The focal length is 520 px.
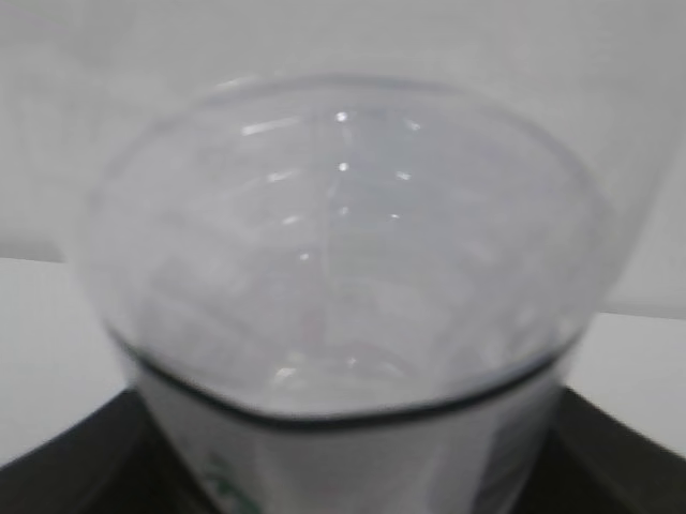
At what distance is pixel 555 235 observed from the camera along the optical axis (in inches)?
14.25

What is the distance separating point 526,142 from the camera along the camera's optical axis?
1.157 feet

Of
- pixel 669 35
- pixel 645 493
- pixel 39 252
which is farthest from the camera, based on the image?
pixel 39 252

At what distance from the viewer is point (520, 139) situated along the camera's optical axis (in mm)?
353

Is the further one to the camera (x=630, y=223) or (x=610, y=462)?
(x=630, y=223)

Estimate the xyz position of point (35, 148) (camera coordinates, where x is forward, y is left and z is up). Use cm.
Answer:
(36.4, 21.2, 6.2)

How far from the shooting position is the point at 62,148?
1.192ft

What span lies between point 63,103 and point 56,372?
17.2 centimetres

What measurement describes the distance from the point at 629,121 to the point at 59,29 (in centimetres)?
35.6

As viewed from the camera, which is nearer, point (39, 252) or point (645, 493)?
point (645, 493)

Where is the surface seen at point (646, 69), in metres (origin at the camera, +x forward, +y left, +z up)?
(0.312, -0.177, 0.099)

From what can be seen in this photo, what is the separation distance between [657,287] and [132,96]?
15.70 inches

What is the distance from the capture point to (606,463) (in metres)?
0.069

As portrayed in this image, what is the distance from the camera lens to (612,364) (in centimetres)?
34.7

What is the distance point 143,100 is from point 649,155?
332mm

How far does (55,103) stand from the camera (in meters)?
0.348

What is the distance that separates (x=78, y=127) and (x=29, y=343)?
143 mm

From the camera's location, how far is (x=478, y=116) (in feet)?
1.152

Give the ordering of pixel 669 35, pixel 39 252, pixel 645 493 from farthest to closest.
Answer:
pixel 39 252 → pixel 669 35 → pixel 645 493

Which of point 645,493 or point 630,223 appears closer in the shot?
point 645,493

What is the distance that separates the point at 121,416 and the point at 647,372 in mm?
355

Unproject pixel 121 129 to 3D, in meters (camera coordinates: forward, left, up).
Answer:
(0.358, 0.151, 0.074)

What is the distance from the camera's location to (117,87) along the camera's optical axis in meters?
0.344
